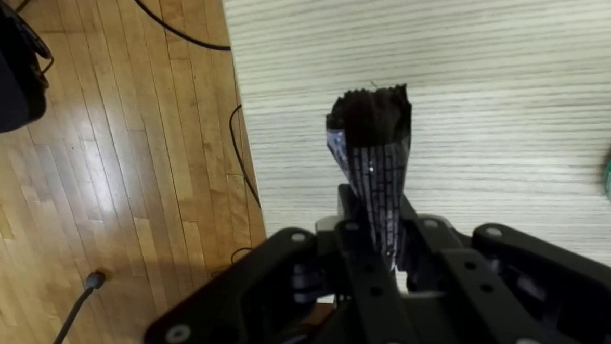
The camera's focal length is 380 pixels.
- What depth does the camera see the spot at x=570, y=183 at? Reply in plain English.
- Measured from the camera, the spot at x=570, y=183 is 0.22 meters away.
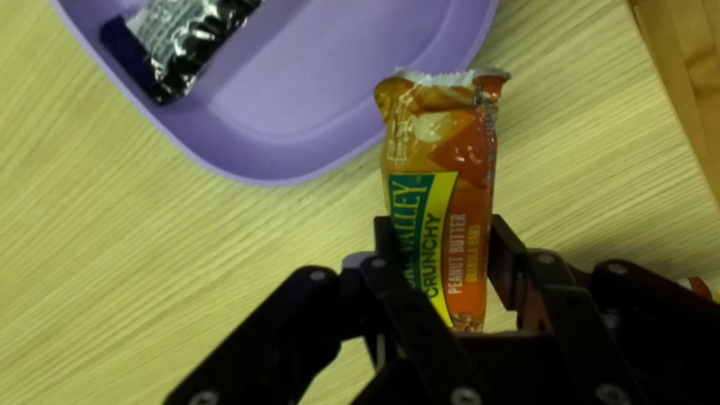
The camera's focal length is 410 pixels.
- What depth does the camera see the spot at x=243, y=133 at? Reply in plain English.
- Measured from the camera, the spot at x=243, y=133 is 0.24 meters away.
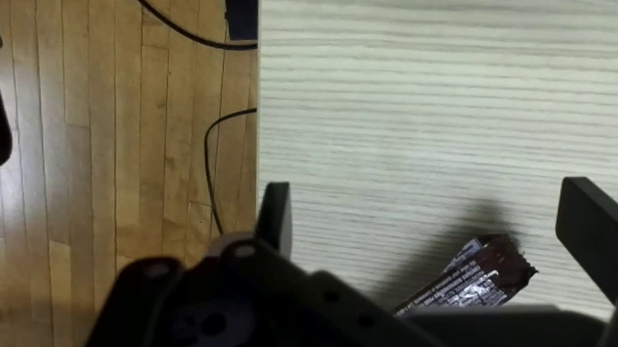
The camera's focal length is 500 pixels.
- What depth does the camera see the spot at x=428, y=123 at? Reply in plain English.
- Measured from the camera, the spot at x=428, y=123 is 0.23 meters away.
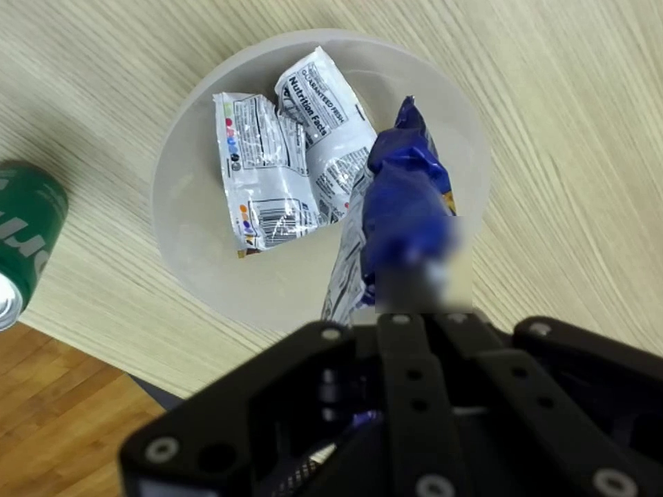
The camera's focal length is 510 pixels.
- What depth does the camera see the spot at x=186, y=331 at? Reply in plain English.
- Measured from the camera, the spot at x=186, y=331 is 0.46 meters away.
